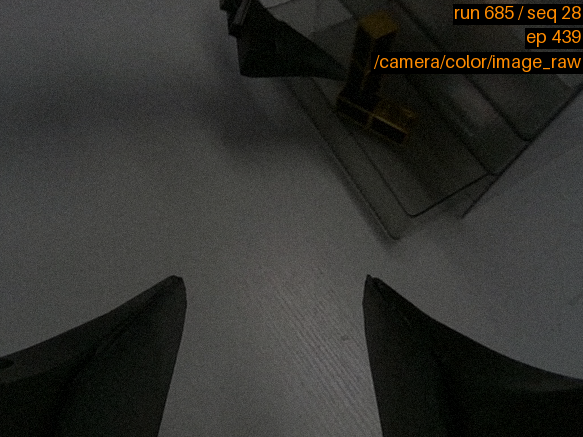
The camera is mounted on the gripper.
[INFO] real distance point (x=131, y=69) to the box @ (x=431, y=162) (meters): 0.308
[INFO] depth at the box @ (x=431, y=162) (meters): 0.410
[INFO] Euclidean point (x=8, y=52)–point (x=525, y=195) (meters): 0.526
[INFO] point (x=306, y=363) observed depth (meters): 0.334
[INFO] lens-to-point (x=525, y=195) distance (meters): 0.407
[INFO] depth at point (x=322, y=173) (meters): 0.407
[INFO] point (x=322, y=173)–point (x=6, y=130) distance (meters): 0.296
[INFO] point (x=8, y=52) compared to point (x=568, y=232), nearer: point (x=568, y=232)
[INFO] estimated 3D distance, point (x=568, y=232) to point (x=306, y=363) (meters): 0.263
